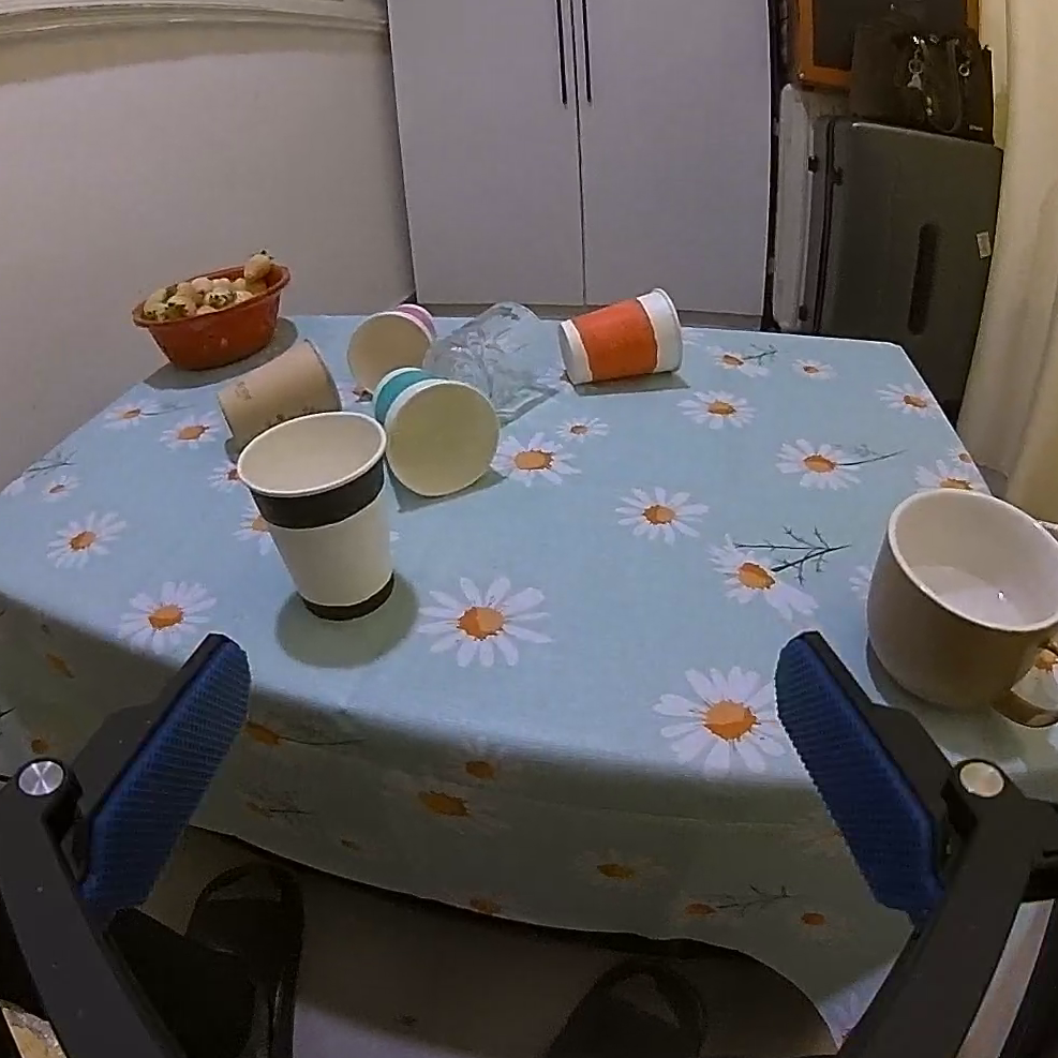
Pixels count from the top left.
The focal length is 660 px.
Q1. The blue daisy cloth seen at (624, 586) is how far from the teal-banded cup seen at (433, 428)?
A1. 6.1 inches

Q2. teleop here, will the orange-banded cup seen at (621, 340) fit between the pads at 1 inch open?
A2. No

Q3. Which is closer: the teal-banded cup seen at (433, 428), the tan paper cup seen at (278, 393)?
A3. The teal-banded cup

Q4. What is the distance between the camera and the blue daisy cloth?
A4. 13.5 inches

Q5. What is the maximum extent of the orange-banded cup seen at (621, 340)?
A5. 3.9 inches

Q6. Depth of the pink-based cup seen at (388, 342) from the viewer?
A6. 21.0 inches

